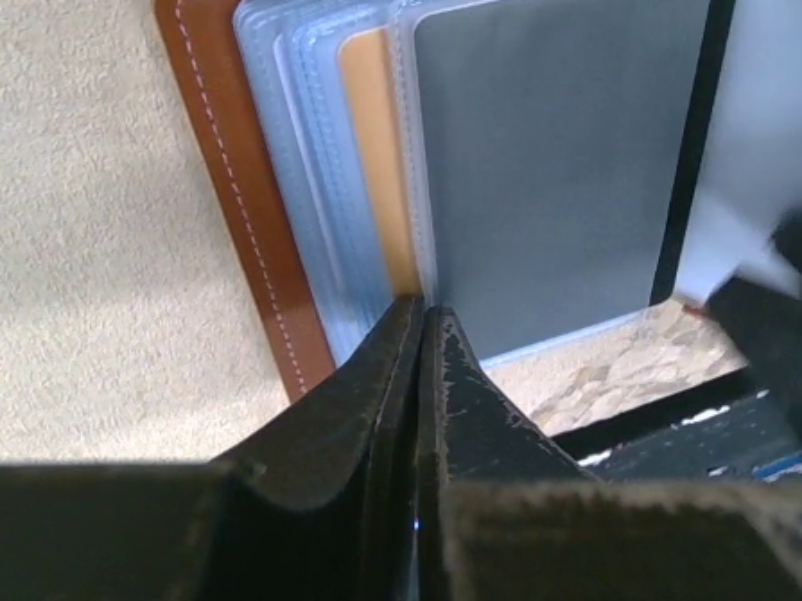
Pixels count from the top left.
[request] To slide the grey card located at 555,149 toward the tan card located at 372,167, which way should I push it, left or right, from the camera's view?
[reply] left
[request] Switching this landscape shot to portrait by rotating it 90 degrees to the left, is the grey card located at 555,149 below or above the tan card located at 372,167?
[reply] above
